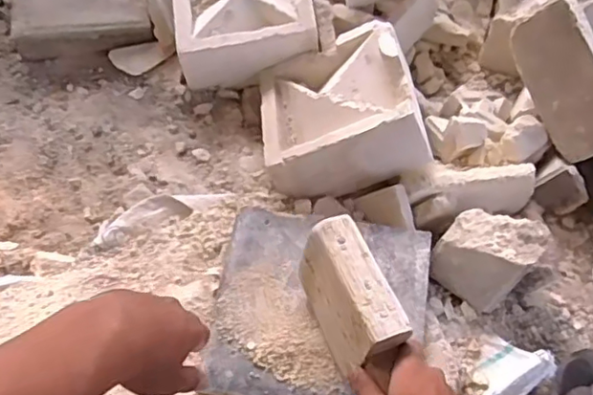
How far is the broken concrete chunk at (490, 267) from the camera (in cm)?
75.5
